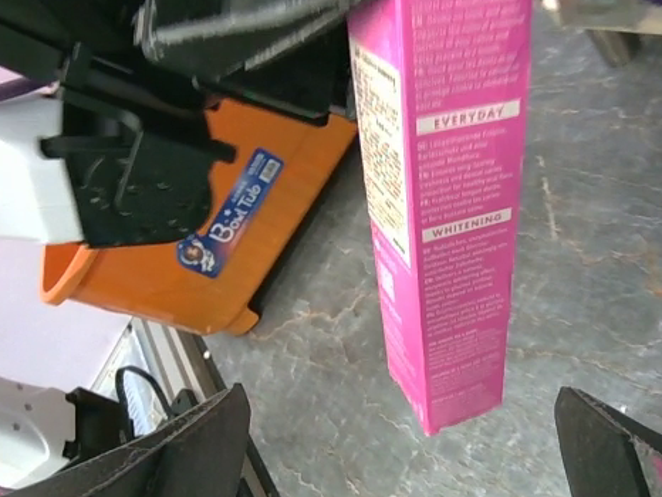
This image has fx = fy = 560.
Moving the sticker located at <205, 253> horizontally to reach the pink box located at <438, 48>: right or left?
right
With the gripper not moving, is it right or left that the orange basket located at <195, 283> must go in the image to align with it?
right
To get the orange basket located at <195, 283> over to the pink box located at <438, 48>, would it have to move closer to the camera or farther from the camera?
closer
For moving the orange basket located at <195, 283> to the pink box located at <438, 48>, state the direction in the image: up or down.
up
